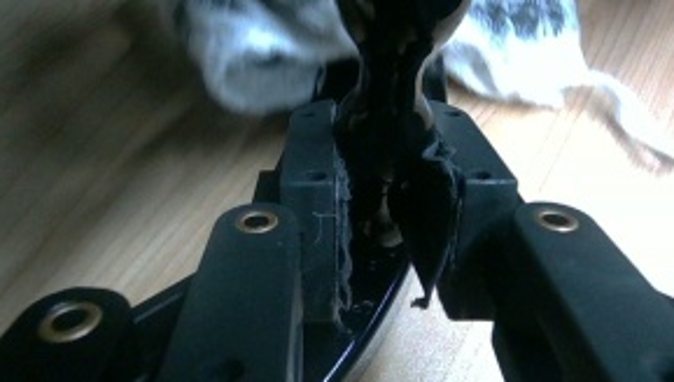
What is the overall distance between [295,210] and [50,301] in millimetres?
35

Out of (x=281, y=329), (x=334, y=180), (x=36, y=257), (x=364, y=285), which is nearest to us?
(x=281, y=329)

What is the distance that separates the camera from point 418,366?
114 millimetres

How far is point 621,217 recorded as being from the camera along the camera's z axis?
13.7cm

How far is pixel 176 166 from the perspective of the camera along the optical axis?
0.141 metres

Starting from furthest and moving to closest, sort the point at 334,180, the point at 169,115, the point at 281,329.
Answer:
the point at 169,115 → the point at 334,180 → the point at 281,329

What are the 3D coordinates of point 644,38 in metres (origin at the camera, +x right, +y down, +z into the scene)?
(0.111, -0.055, 0.178)

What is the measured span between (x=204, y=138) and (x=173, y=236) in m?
0.032

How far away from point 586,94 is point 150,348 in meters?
0.152

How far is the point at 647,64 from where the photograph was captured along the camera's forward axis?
171mm

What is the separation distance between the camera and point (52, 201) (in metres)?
0.134

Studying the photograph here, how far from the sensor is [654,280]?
5.01 inches

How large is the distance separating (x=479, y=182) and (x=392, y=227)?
0.079 ft

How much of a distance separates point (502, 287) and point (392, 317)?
38 mm

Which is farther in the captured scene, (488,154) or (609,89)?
(609,89)

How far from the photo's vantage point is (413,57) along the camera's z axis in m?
0.073

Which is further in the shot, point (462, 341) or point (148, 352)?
point (462, 341)

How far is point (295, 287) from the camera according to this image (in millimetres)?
64

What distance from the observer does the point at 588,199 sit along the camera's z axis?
0.460ft

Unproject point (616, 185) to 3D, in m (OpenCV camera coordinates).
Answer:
(0.080, -0.002, 0.143)

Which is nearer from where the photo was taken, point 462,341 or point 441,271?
point 441,271

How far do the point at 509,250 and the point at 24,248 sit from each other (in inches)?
4.52

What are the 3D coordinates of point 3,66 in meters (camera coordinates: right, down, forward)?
(-0.108, -0.040, 0.161)
